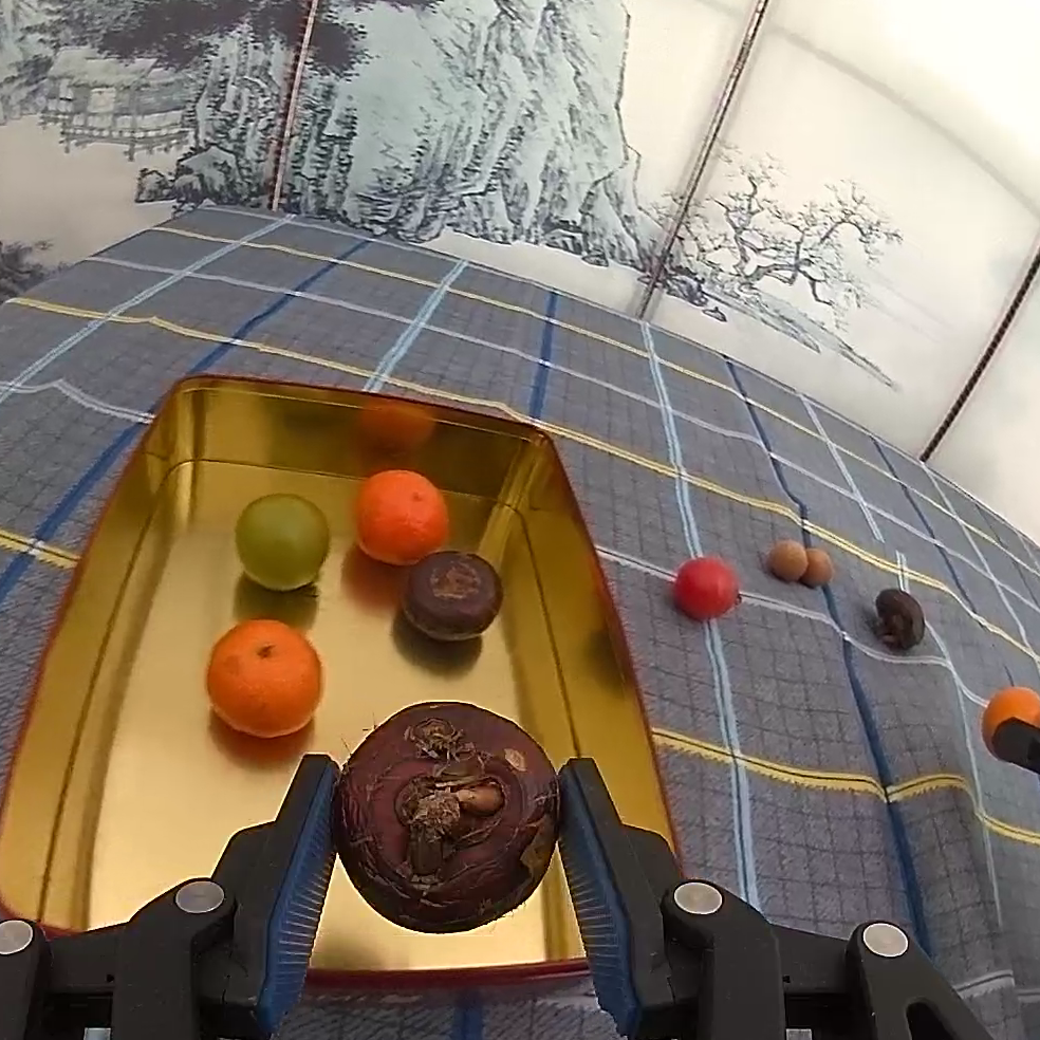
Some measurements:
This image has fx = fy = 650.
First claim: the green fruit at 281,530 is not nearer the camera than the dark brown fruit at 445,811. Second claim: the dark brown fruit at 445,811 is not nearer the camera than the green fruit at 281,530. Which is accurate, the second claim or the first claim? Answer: the first claim
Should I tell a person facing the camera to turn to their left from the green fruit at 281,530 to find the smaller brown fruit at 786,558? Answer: yes
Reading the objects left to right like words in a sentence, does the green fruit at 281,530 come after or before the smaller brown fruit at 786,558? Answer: before
